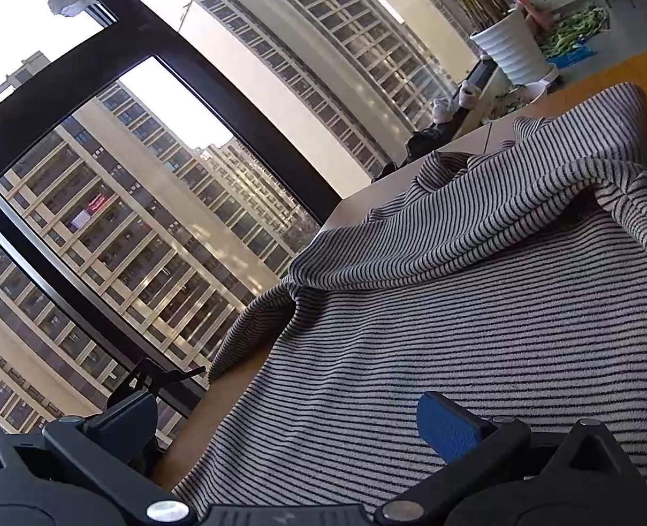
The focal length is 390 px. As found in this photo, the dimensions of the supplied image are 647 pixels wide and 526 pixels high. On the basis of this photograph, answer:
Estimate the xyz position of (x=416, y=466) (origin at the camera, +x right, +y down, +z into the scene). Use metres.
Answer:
(0.040, 0.082, 0.145)

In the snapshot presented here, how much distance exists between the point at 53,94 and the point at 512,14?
1.895m

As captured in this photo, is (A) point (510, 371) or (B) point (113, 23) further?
(B) point (113, 23)

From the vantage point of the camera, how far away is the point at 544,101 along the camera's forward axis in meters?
0.335

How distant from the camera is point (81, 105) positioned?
834mm

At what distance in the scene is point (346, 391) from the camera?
22.0 cm

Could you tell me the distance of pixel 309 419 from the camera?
0.223 m

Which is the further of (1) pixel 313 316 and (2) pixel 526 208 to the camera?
(1) pixel 313 316

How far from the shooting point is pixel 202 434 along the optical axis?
0.326 meters

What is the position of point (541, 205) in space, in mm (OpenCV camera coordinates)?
(110, -31, 179)

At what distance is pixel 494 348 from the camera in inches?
6.52

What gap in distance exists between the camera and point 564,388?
0.122 metres

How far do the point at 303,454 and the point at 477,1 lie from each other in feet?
6.822

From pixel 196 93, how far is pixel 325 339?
0.993 metres

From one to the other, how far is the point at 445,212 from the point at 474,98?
162.4cm

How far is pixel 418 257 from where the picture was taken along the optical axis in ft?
0.829

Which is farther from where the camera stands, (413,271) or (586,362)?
(413,271)

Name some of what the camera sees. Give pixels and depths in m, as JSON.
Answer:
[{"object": "shirt", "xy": [496, 311], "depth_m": 0.182}]
